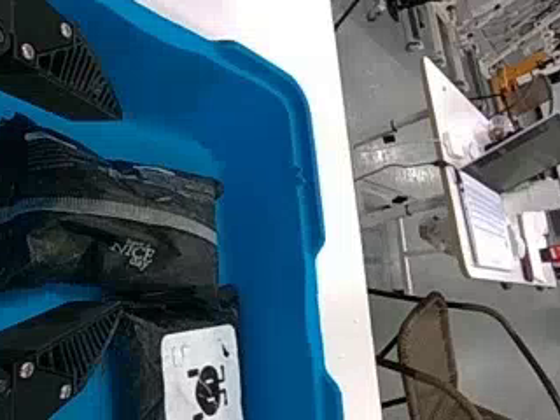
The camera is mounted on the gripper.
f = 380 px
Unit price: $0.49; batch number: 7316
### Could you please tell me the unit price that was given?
$0.49

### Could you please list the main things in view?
Blue bin, black packets, gripper fingers, chair, laptop, table

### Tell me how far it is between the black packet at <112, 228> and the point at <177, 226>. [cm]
Best guess: 3.4 cm.

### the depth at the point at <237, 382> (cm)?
Depth: 22.2 cm.

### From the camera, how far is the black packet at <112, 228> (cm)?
17.3 cm.

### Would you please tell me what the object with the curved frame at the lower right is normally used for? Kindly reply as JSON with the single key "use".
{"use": "sitting on"}

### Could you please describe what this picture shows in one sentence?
A black gripper reaches into a blue bin holding dark packets, with a chair and a table with a laptop in the background.

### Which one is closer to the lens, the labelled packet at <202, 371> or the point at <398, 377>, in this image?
The labelled packet at <202, 371> is closer.

